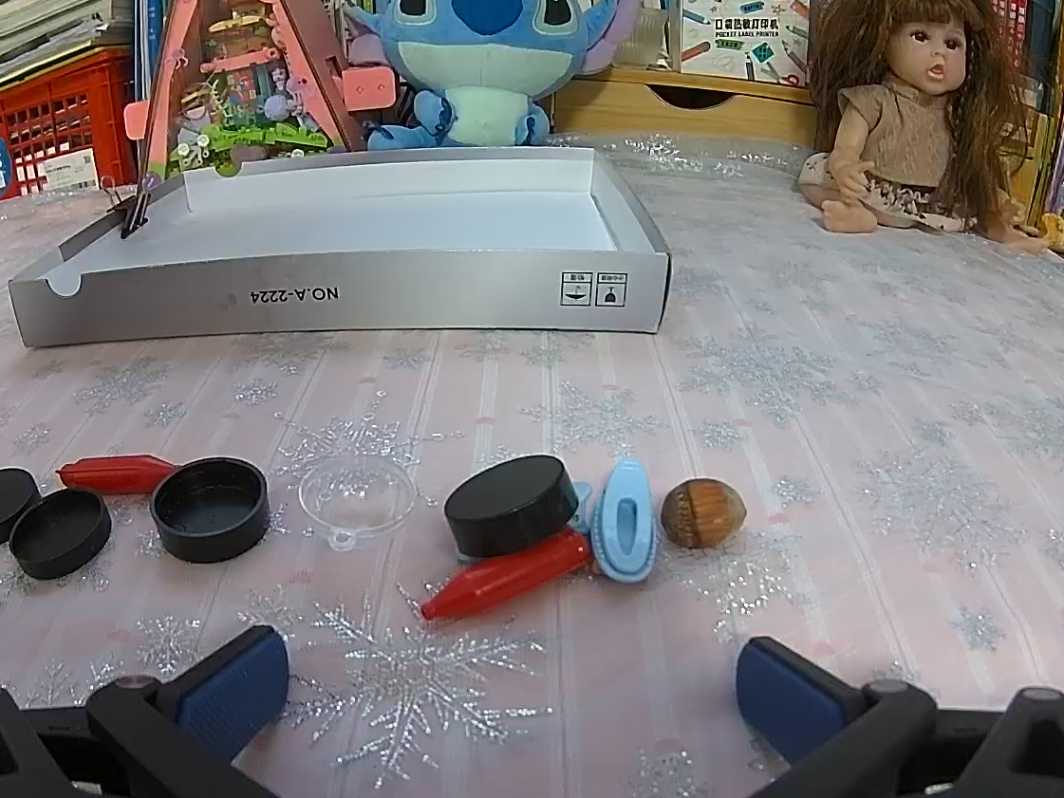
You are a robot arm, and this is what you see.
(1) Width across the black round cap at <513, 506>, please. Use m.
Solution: 0.032 meters
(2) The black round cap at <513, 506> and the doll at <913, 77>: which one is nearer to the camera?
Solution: the black round cap
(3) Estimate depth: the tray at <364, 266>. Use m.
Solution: 0.267 meters
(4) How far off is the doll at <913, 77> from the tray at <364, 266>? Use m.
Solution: 0.448 meters
